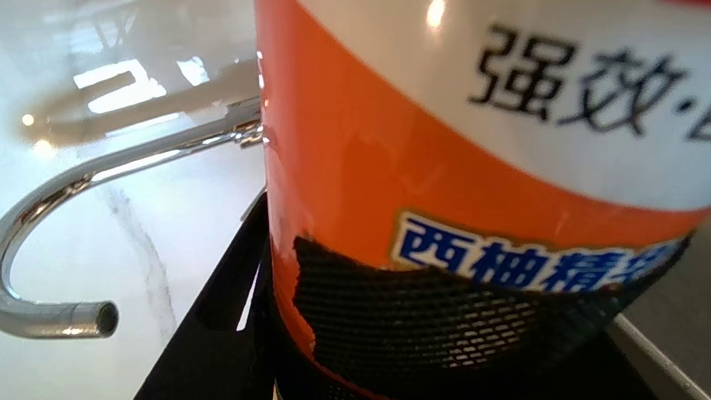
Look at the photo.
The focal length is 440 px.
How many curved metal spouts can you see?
There is one curved metal spout.
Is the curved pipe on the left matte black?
No, it's shiny silver metal.
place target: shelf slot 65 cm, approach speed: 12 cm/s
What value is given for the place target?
The place target is shelf slot 65 cm.
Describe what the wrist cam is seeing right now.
An orange and white container with Chinese lettering fills most of the view, with black mesh-like material across its lower part. To the left, a curved shiny metal spout sits in front of a glossy white surface with grey veining. There's a dark grey area at the lower right.
How far apart, point to point, are the bottle at (444, 141) and the spot at (174, 192)? Report lengths in m.
0.524 m
which is deeper the bottle at (444, 141) or the spot at (231, 98)
the spot at (231, 98)
